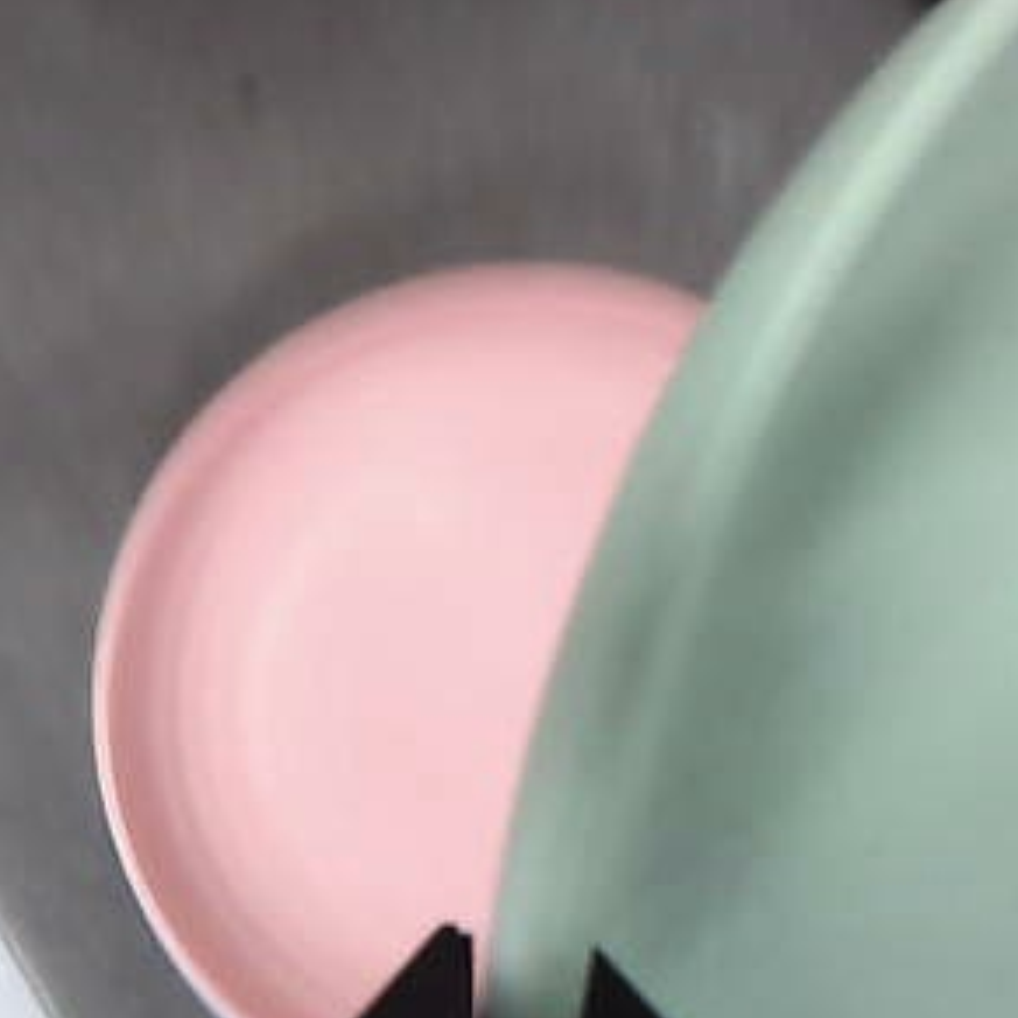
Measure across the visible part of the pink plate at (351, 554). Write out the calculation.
Physical size ≈ 17.9 cm
Edge pixels: (212, 1003), (463, 271)
Apparent size = √((463 - 212)² + (1003 - 271)²) = 774 px
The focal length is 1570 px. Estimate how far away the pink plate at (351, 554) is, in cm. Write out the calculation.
Distance = focal length × physical size / apparent size = 1570 × 17.9 / 774 = 36.3 cm
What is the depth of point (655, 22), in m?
0.418
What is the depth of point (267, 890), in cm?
36.4
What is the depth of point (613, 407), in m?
0.387
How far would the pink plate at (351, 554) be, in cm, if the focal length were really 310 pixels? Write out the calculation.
Distance = focal length × physical size / apparent size = 310 × 17.9 / 774 = 7.2 cm
